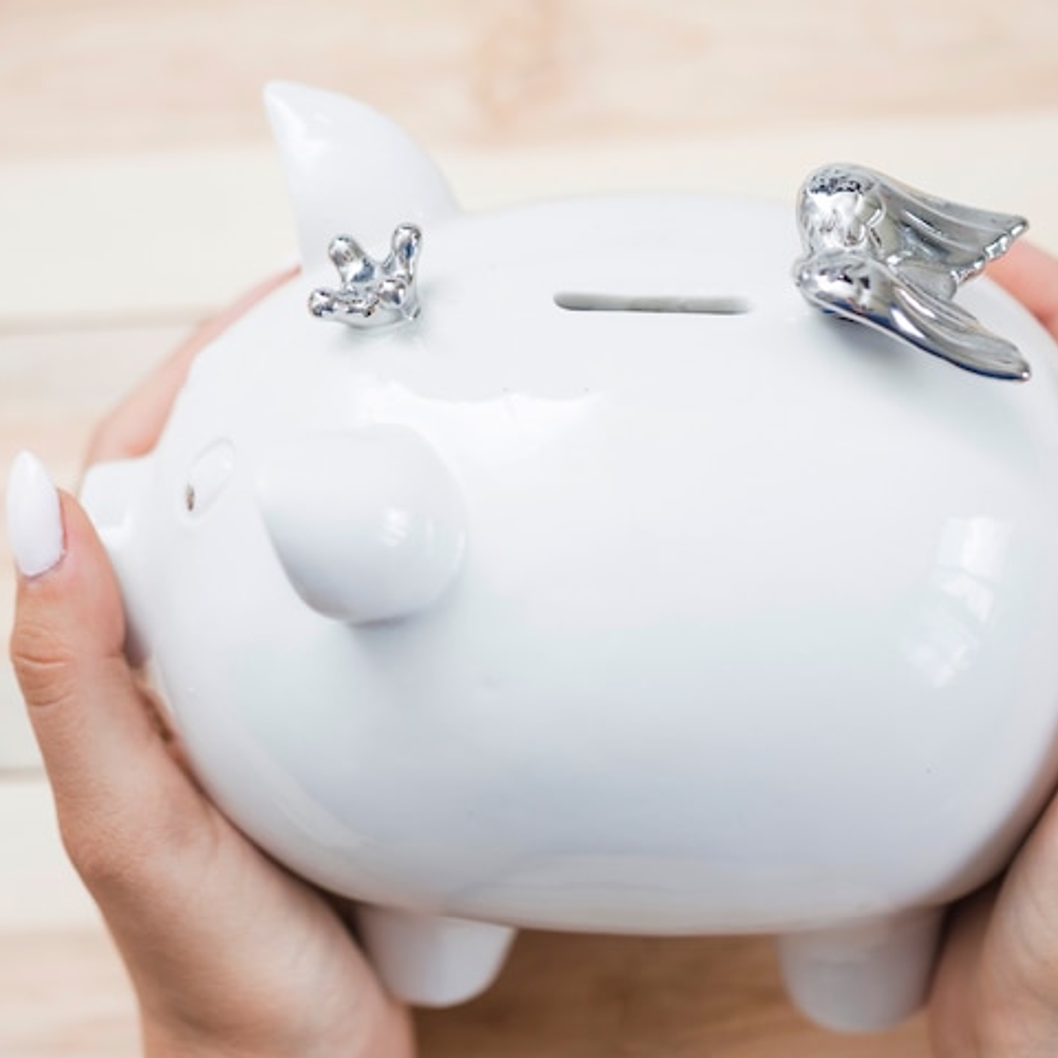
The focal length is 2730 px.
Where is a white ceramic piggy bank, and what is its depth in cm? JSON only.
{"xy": [622, 571], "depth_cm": 40.9}
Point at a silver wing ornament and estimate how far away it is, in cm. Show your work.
Position in the image: (902, 263)
Edge pixels: (801, 190), (1028, 364)
Size in the image = √((1028 − 801)² + (364 − 190)²) = 286 px
Real size ≈ 4.4 cm
Distance from the camera = focal length × real size ÷ size in the image = 2730 × 4.4 ÷ 286 = 42.0 cm
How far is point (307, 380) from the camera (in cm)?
42.8
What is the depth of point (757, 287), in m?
0.428
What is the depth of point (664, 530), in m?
0.410
